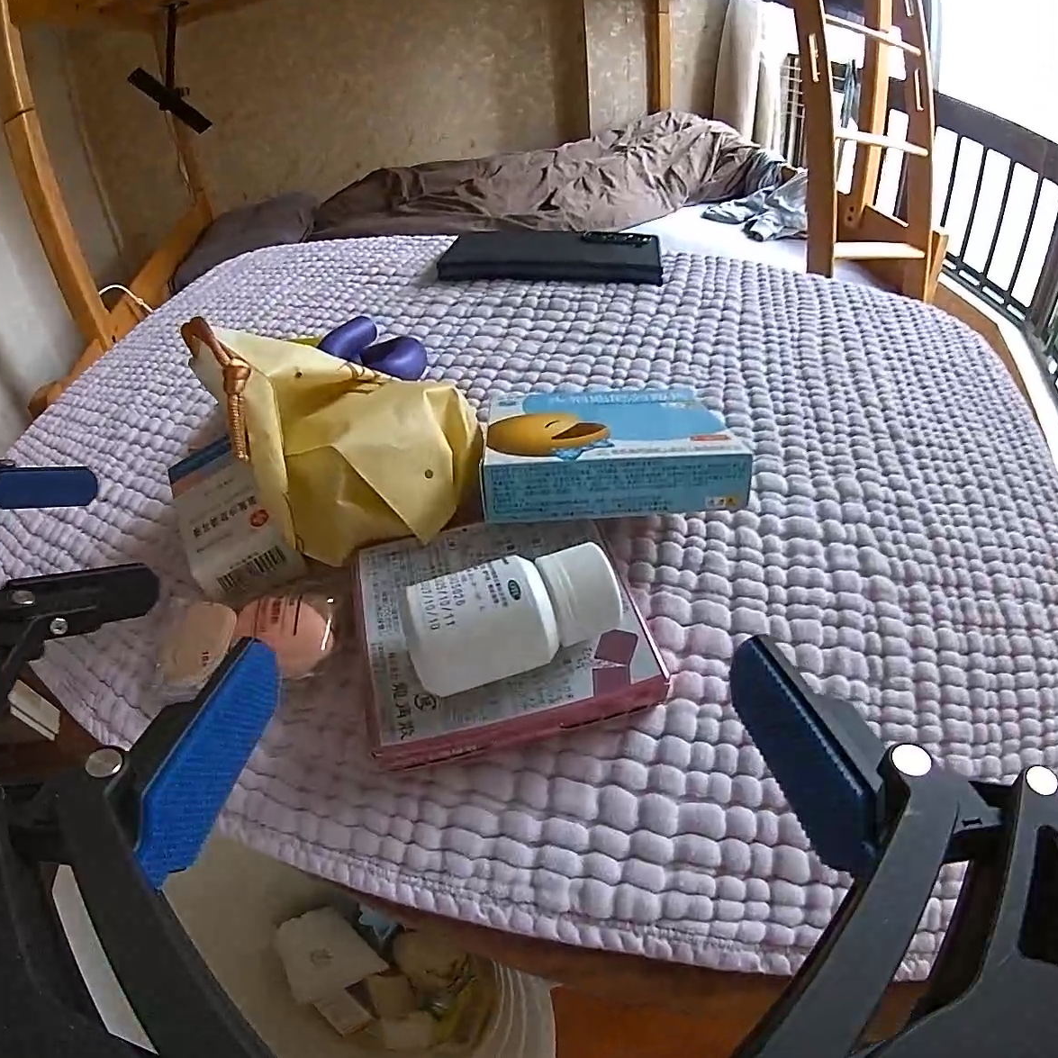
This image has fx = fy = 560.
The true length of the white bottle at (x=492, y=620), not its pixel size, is 56 mm.
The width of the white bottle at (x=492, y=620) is 29 mm.
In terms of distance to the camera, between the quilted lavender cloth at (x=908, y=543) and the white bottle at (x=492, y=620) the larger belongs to the quilted lavender cloth.
